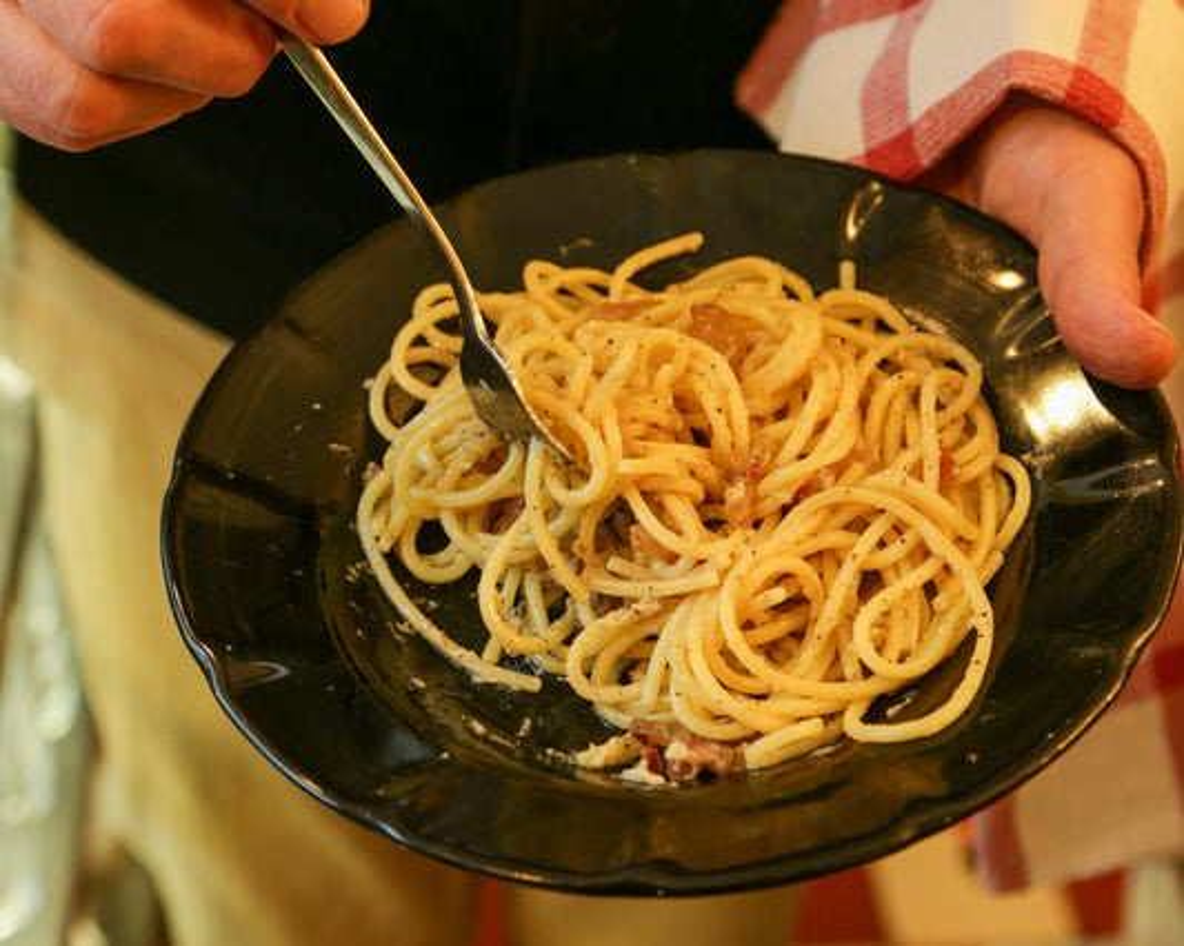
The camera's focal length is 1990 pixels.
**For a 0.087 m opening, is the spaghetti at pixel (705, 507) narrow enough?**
Nope.

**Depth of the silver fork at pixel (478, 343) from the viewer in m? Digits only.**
0.473

